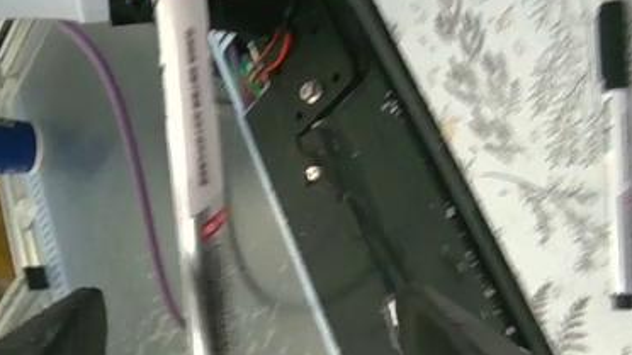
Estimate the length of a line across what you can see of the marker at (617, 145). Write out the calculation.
Real span ≈ 14.0 cm
Edges: (610, 2), (627, 307)
Span in pixels = sqrt((627 - 610)^2 + (307 - 2)^2) = 305 px
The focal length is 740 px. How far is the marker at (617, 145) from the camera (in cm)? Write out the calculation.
Distance = focal length * real span / span in pixels = 740 * 14.0 / 305 = 34.0 cm
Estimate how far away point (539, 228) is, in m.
0.372
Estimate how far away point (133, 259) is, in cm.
69.0
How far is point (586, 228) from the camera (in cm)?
35.2
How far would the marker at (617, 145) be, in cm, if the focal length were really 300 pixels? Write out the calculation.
Distance = focal length * real span / span in pixels = 300 * 14.0 / 305 = 13.8 cm
